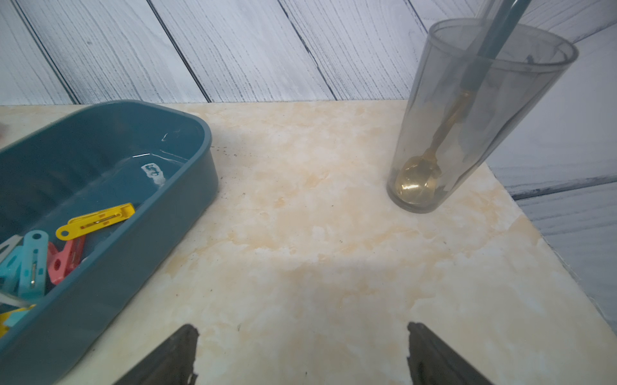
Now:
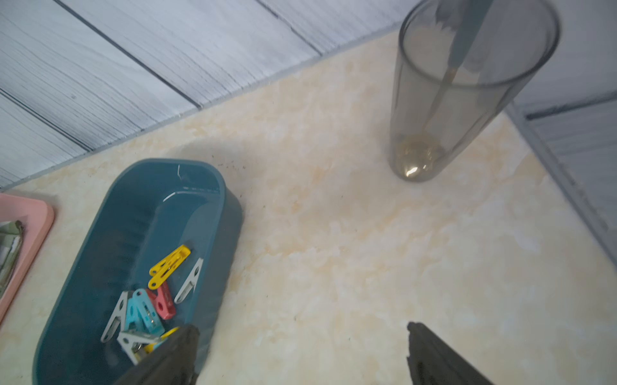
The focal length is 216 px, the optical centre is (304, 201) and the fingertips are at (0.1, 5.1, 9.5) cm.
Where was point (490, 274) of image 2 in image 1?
[491, 326]
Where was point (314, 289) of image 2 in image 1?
[276, 296]
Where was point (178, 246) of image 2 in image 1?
[123, 203]
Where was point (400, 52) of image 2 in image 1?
[429, 37]
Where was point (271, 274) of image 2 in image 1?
[226, 265]
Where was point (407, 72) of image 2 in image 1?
[436, 53]
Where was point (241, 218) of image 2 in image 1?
[213, 195]
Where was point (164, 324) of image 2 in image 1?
[48, 289]
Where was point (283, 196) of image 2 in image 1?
[268, 189]
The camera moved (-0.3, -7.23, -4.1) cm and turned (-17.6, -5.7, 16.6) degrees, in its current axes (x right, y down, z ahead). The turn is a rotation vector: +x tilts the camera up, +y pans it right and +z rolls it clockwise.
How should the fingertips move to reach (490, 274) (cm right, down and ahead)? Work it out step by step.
In image 1: (491, 326)
Lens distortion: small
Without the rotation = (491, 326) rotated by (17.6, 5.7, -16.6) degrees = (533, 198)
Parallax in y = 198 − 274 = -76 px
Pixels from centre = 198 − 201 = -3 px
Depth = (focal length × move down − pixels from centre × move ahead) ÷ parallax = (216 × (-7.23) − (-3) × (-4.1)) ÷ (-76) = (-1561.68 − 12.3) ÷ (-76) = -1573.98 ÷ (-76) = 20.7 cm
Right of the camera ≈ 17.9 cm
Down from the camera ≈ 6.5 cm
Offset = (right, down, depth) − fingertips = (17.9, 6.5, 20.7) − (0.1, 5.1, 9.5) = (17.8, 1.4, 11.2) cm
Would the fingertips close on that exact spot? no
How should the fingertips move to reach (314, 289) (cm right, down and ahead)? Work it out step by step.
In image 1: (276, 296)
Lens distortion: small
Without the rotation = (276, 296) rotated by (17.6, 5.7, -16.6) degrees = (316, 226)
Parallax in y = 226 − 289 = -63 px
Pixels from centre = 226 − 201 = 25 px
Depth = (focal length × move down − pixels from centre × move ahead) ÷ parallax = (216 × (-7.23) − 25 × (-4.1)) ÷ (-63) = (-1561.68 − (-102.5)) ÷ (-63) = -1459.18 ÷ (-63) = 23.2 cm
Right of the camera ≈ 1.1 cm
Down from the camera ≈ 8.8 cm
Offset = (right, down, depth) − fingertips = (1.1, 8.8, 23.2) − (0.1, 5.1, 9.5) = (1.0, 3.7, 13.7) cm
Would the fingertips close on that exact spot? no
